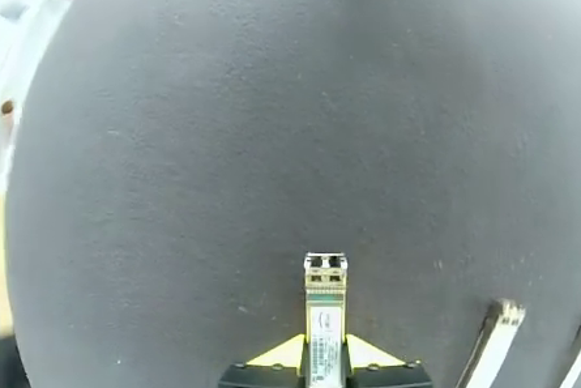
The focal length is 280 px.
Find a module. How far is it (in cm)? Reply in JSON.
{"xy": [324, 294], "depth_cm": 9.8}
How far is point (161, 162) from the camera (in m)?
0.102
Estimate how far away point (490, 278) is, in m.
0.100
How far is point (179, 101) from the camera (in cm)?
9.8
